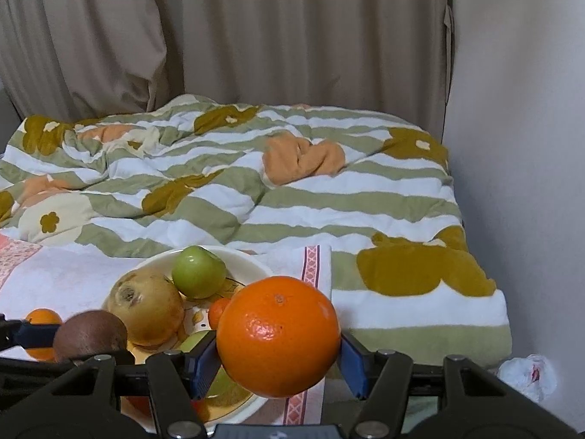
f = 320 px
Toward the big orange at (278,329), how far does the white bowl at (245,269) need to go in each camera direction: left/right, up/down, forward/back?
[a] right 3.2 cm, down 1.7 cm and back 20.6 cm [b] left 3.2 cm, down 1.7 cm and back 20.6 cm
[a]
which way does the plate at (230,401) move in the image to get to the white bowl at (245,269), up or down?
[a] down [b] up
[b]
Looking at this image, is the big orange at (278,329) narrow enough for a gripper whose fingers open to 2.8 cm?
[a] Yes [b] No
[b]
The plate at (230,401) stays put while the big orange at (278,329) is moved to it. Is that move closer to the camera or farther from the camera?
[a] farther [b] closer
[a]
